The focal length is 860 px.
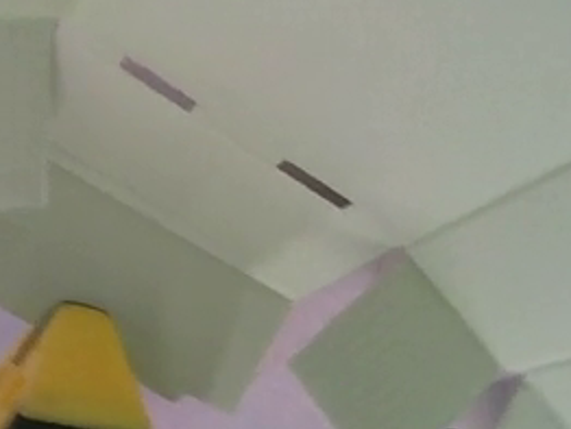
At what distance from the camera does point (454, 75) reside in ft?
0.616

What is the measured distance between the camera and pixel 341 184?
0.733 feet

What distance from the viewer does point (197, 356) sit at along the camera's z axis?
250 millimetres

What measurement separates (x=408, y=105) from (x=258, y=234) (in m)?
0.069

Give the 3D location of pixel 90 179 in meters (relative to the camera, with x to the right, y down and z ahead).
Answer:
(-0.055, -0.010, 0.237)

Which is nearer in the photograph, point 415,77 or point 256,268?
point 415,77

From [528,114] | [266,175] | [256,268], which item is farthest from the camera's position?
[256,268]

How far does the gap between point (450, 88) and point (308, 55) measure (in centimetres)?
3.4

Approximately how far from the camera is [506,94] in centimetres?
18.3

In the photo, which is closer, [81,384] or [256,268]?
[81,384]

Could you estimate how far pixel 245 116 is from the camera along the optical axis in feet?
0.742

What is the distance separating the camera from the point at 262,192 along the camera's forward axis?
23.9 cm

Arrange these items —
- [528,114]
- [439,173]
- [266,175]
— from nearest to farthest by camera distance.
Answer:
[528,114] → [439,173] → [266,175]

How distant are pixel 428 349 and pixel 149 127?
0.091 meters

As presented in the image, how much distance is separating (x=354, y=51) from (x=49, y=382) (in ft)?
0.346

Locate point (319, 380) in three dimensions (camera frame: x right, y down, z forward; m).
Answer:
(0.007, 0.039, 0.211)

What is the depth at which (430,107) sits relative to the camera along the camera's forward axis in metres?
0.195

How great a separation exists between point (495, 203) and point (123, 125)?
9.7 centimetres

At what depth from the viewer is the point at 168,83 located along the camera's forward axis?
22.7 cm

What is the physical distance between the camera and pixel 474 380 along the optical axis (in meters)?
0.222

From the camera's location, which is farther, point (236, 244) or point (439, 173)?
point (236, 244)

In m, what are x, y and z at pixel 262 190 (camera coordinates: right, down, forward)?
(-0.007, -0.007, 0.239)
